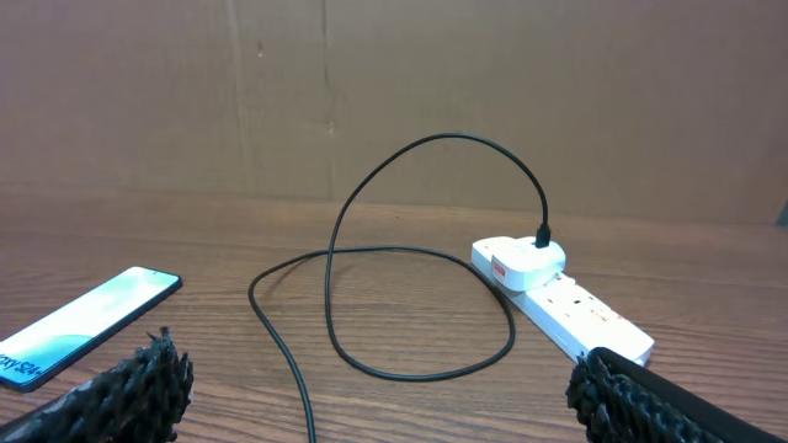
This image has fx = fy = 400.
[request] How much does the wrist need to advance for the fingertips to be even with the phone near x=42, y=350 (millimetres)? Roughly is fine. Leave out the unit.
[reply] 186
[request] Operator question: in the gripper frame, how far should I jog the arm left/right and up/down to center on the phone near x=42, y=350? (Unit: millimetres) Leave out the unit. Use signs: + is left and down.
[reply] (297, 169)
